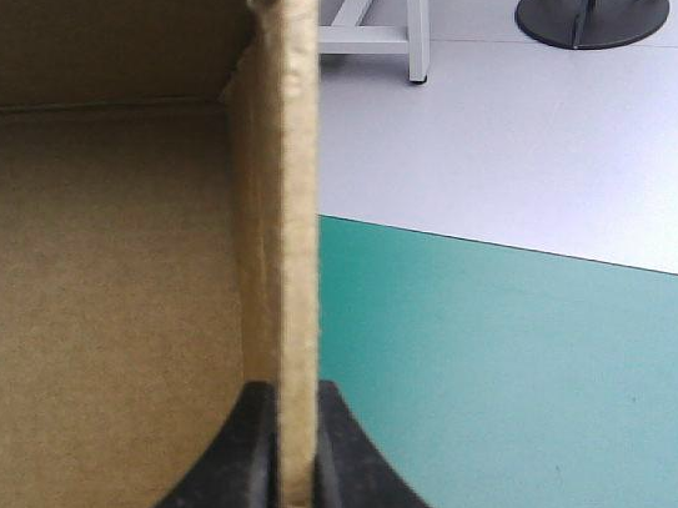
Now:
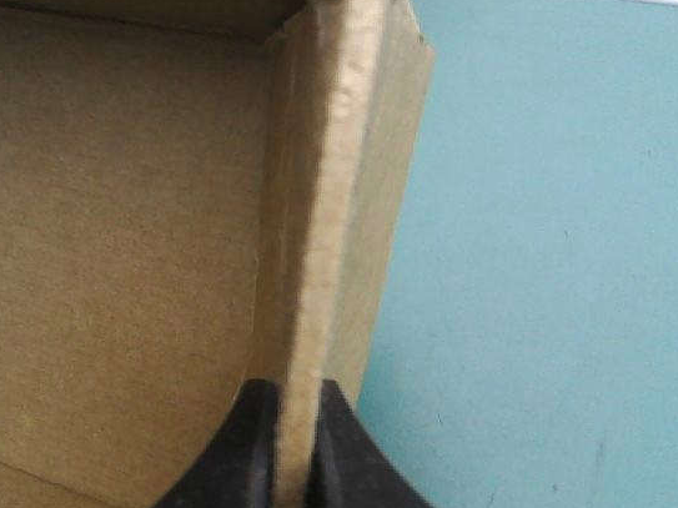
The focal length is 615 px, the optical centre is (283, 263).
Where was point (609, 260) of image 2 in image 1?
[579, 481]
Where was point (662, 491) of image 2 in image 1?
out of view
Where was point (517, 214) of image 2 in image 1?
[497, 431]
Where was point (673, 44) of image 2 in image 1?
[637, 296]
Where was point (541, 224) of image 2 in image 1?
[518, 442]
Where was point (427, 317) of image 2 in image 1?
out of view
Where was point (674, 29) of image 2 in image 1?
[638, 283]
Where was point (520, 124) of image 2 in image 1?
[503, 353]
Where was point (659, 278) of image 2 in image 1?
[625, 502]
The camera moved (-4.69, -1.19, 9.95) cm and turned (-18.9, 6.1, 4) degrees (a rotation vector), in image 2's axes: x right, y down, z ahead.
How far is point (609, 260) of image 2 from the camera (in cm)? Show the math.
Same point in image 1: (579, 481)
Lens distortion: small
Without the rotation = (579, 481) rotated by (18.9, -6.1, -4) degrees = (495, 248)
Parallax in x = 495 - 609 = -114 px
Pixels from centre = 495 - 283 = 212 px
Depth = (focal length * move right - pixels from centre * move ahead) / parallax = (615 * (-4.69) - 212 * 9.95) / (-114) = (-2884.35 - 2109.4) / (-114) = -4993.75 / (-114) = 43.8 cm
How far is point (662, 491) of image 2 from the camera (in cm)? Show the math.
Same point in image 1: out of view, so can't triangulate
Depth by eye: about 37.0 cm
